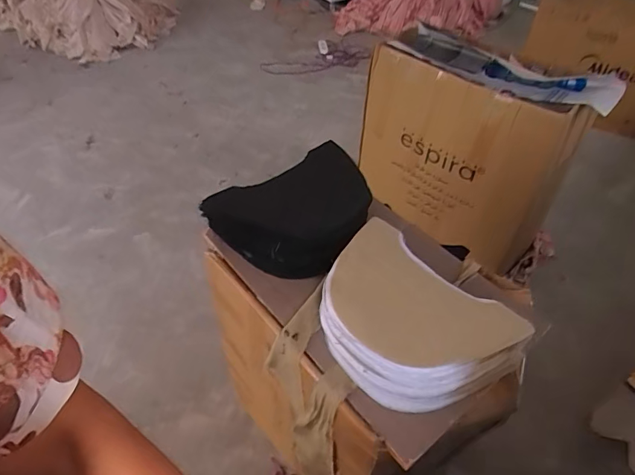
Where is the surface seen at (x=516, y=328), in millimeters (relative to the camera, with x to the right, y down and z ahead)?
(278, 128, 609)

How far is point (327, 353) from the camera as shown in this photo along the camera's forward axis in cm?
69.5

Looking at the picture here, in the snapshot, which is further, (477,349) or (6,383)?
(477,349)

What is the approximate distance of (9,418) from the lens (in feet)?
0.701

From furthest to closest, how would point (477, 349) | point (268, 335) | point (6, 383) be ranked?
1. point (268, 335)
2. point (477, 349)
3. point (6, 383)

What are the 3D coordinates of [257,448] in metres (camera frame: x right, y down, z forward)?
(-0.166, 0.582, 1.202)

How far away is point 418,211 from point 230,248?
0.923 metres

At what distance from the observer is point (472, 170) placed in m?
1.355

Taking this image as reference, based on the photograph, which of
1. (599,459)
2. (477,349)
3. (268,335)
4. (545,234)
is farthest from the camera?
(545,234)

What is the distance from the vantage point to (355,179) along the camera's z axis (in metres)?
0.833

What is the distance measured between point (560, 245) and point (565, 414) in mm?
704

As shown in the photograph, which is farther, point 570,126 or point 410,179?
point 410,179

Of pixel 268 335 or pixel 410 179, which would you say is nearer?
pixel 268 335

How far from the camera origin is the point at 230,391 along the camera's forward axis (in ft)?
4.206

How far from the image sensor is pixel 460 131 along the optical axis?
1321 mm

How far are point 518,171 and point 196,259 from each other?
3.582 feet

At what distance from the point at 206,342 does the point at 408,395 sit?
0.926 meters

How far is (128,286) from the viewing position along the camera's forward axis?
62.35 inches

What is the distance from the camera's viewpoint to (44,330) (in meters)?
0.240

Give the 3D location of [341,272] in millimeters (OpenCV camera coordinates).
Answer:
(37, 55, 679)

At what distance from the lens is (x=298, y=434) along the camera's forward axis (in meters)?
0.795

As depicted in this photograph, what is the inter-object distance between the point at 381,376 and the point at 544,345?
3.631 ft

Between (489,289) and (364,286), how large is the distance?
0.276 meters
